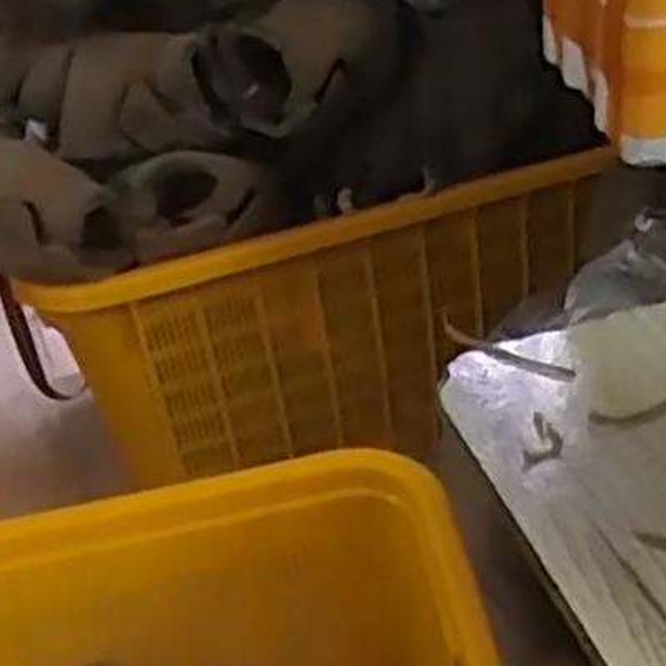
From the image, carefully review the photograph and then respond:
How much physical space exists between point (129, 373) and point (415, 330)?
0.326 metres

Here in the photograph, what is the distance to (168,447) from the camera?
1.319m

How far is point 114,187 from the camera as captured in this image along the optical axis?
3.692 ft

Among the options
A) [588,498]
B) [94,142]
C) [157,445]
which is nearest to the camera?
[588,498]

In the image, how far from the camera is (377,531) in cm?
85.7

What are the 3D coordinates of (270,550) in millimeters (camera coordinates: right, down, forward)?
(-49, 171, 869)

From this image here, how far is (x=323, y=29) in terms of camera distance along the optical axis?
110.5cm

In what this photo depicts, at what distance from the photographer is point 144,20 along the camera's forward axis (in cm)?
112.8

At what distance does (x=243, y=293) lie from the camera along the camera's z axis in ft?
4.205

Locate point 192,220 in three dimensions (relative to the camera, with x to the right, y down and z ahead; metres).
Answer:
(-0.132, -0.105, 1.152)

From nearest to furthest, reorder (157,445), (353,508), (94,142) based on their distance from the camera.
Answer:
1. (353,508)
2. (94,142)
3. (157,445)

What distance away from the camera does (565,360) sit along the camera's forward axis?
26.34 inches

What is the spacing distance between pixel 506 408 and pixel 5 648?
472 mm

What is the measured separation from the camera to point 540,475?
1.932 ft

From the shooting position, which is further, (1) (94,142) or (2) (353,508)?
(1) (94,142)

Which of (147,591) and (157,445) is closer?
(147,591)

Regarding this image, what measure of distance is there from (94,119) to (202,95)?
0.109 meters

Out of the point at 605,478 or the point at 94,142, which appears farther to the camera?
the point at 94,142

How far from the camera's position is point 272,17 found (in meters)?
1.108

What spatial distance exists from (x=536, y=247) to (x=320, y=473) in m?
0.600

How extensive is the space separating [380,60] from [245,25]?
5.01 inches

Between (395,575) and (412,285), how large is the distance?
494 mm

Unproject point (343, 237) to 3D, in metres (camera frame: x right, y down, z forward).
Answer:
(0.015, -0.098, 1.215)
